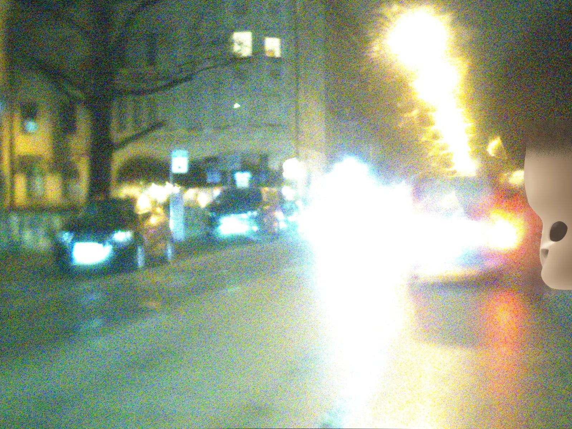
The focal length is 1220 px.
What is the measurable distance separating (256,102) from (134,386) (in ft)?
189

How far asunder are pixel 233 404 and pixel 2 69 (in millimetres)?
25090

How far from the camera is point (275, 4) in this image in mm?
66754

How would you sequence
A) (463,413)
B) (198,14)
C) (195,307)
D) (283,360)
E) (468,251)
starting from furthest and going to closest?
(198,14) > (468,251) > (195,307) > (283,360) > (463,413)

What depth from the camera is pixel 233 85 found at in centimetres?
6705

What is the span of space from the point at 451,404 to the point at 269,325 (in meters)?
5.75

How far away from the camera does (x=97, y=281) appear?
82.3 ft

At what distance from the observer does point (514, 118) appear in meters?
50.6

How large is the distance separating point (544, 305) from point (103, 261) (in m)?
10.7

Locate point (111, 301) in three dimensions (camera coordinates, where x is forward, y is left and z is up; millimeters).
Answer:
(25011, 3559, -1765)

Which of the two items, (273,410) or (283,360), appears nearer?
(273,410)

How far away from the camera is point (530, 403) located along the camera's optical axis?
9275 mm

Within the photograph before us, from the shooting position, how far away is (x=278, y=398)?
31.1ft

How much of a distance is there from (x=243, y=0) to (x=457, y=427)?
6012cm

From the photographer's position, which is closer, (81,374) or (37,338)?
(81,374)

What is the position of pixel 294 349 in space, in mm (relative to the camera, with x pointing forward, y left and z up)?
(12418, -90, -1362)

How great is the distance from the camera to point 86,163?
69.2 metres

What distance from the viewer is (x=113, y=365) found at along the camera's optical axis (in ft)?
37.3

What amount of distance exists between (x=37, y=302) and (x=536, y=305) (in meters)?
7.63

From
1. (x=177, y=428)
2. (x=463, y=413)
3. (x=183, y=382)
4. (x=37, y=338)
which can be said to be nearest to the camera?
(x=177, y=428)

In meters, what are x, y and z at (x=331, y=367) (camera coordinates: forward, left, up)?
(11.35, -0.43, -1.41)

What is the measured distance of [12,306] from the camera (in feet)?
60.3

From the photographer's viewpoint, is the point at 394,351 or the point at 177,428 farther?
the point at 394,351
